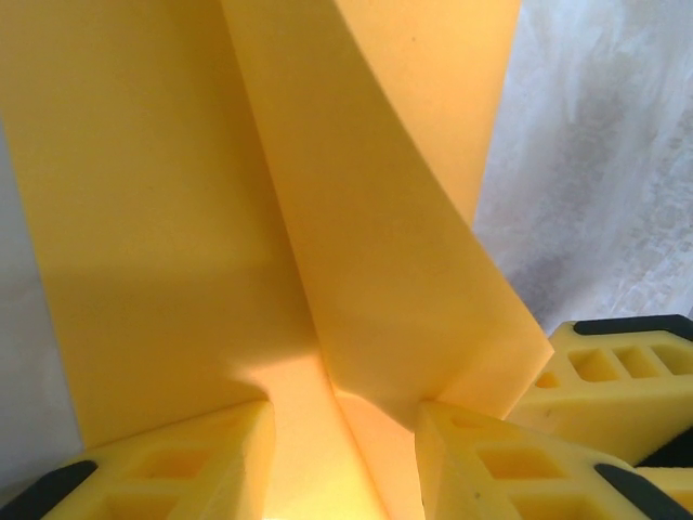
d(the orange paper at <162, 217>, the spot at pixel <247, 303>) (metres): 0.02
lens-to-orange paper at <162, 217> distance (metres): 0.06
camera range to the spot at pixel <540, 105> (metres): 0.12
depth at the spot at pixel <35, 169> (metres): 0.05
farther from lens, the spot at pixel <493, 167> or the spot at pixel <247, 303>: spot at pixel <493, 167>
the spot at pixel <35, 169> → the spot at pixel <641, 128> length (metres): 0.20
